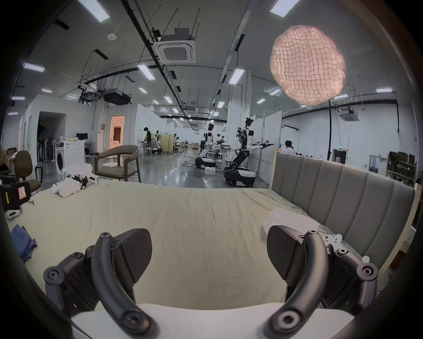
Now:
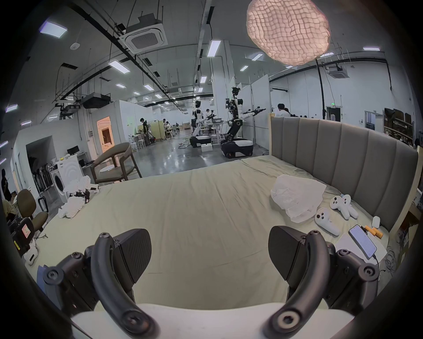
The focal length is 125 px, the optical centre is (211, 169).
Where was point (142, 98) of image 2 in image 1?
[160, 108]
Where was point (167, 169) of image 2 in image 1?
[166, 183]
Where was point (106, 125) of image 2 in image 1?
[119, 123]
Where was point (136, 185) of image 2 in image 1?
[135, 188]
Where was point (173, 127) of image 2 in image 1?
[182, 144]
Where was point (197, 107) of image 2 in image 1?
[209, 130]
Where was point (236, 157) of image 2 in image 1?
[236, 186]
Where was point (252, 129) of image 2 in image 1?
[257, 162]
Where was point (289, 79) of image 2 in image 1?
[301, 118]
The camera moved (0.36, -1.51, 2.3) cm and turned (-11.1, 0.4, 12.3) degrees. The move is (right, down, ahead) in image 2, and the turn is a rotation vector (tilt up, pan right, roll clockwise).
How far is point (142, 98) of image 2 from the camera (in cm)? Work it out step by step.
In image 1: (160, 108)
Lens distortion: too large to triangulate
Depth by eye ≈ 630.0 cm
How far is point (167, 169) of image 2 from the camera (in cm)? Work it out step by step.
In image 1: (166, 183)
Lens distortion: small
With the camera's turn undone = (166, 183) rotated by (11.1, -0.4, -12.3) degrees = (167, 168)
Shift in y = 168 - 169 = -1 px, too small to triangulate
Depth by eye ≈ 259.8 cm
